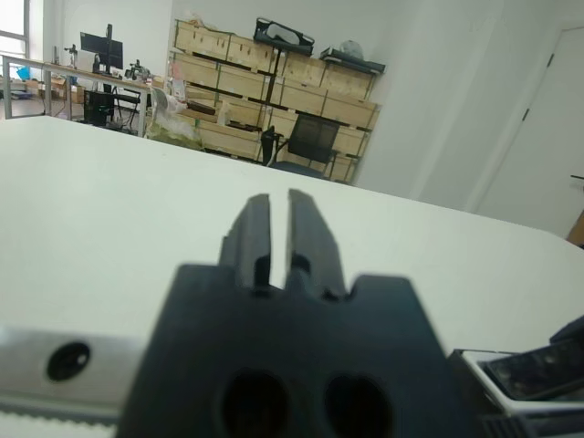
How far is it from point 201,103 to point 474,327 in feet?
8.142

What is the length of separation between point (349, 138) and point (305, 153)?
1.454 ft

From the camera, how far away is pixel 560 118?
2.042 m

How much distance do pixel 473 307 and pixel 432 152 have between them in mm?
2752

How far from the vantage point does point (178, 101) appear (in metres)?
2.212

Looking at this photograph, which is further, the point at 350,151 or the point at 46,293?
the point at 350,151

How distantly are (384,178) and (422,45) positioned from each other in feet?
3.823

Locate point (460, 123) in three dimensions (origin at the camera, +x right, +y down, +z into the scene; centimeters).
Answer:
(170.3, -89.5, 247.7)

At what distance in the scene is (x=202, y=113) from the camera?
7.540ft

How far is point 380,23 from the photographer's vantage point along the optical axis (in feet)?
7.677

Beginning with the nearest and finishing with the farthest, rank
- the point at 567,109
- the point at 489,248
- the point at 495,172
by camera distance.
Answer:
the point at 489,248
the point at 567,109
the point at 495,172

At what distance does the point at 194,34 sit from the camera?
85.58 inches

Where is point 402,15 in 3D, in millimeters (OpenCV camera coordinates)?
(1070, -1727, 2247)

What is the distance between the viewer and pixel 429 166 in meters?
2.632

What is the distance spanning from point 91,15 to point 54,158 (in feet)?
11.709

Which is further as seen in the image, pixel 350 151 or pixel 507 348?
pixel 350 151

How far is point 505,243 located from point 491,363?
0.490 meters

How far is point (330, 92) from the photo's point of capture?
225.4 centimetres

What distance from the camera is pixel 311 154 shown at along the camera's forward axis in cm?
232.0

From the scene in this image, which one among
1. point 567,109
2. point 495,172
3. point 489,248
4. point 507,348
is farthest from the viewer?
point 495,172

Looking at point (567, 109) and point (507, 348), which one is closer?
point (507, 348)

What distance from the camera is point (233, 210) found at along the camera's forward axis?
0.359 meters

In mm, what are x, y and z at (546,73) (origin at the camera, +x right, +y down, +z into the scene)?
(2313, -1260, 2207)
